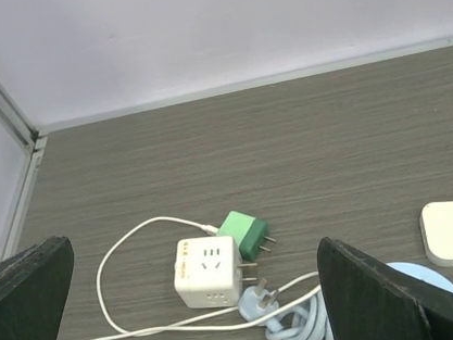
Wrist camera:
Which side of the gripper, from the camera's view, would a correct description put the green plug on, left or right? right
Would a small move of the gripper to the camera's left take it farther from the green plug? yes
